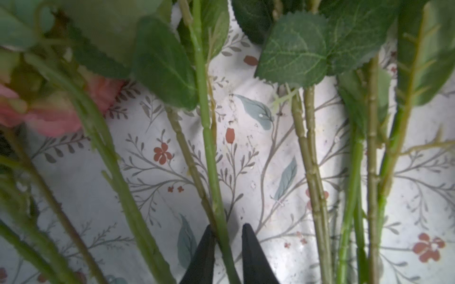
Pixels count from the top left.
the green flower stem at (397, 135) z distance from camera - 9 cm.
